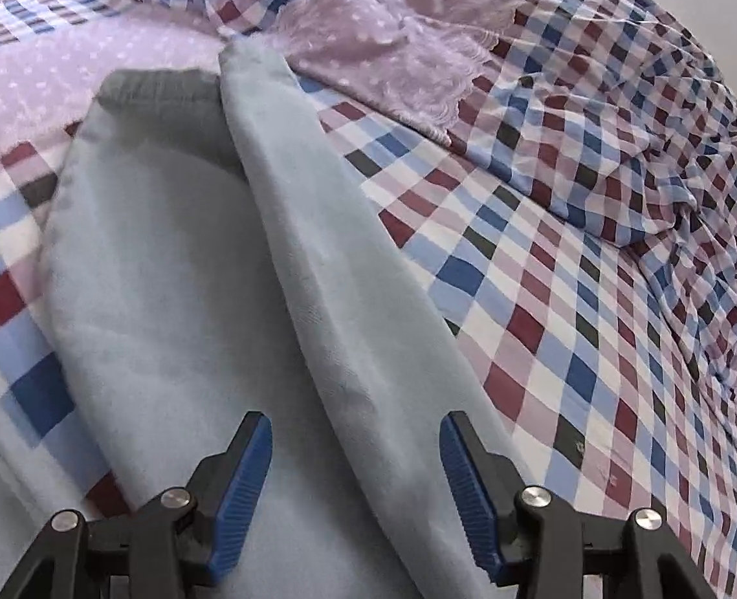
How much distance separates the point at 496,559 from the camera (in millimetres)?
63

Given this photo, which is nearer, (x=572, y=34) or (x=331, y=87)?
(x=331, y=87)

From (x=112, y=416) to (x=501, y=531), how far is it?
11.3 cm

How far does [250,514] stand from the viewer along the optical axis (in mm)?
83

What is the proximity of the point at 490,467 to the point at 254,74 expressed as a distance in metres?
0.22

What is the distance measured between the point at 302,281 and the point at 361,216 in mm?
46

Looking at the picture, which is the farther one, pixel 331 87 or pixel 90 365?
pixel 331 87

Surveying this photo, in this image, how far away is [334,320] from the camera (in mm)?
140

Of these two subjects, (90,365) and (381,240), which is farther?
(381,240)

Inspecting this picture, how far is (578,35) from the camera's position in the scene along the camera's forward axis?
1.290ft

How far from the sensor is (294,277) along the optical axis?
0.14 metres

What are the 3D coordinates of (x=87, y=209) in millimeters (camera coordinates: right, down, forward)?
(-126, -43, 144)

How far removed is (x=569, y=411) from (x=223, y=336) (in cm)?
18.5

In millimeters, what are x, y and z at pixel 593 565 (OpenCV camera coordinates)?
(48, 55, 60)

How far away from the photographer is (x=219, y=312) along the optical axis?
0.481 feet

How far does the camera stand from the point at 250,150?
165mm

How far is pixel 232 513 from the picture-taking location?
73 millimetres
